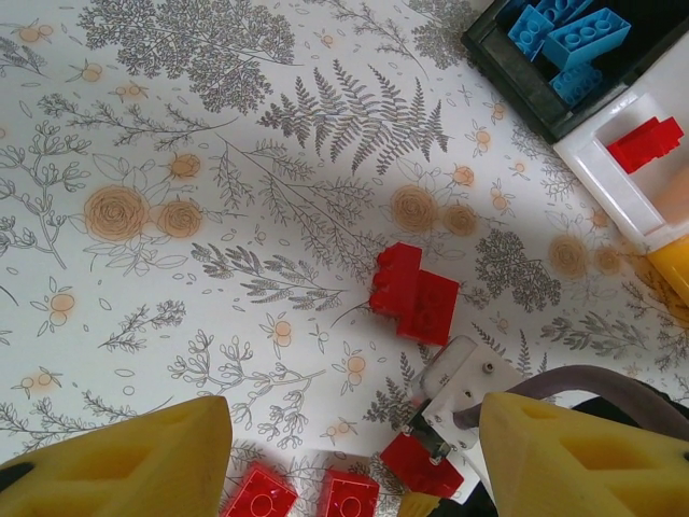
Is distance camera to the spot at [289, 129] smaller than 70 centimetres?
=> yes
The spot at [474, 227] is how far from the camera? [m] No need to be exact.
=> roughly 0.35 metres
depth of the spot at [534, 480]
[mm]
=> roughly 69 millimetres
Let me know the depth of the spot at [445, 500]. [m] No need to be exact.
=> roughly 0.22 metres
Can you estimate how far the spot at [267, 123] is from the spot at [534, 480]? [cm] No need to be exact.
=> roughly 30 centimetres
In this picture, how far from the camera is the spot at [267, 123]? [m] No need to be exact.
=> roughly 0.32 metres
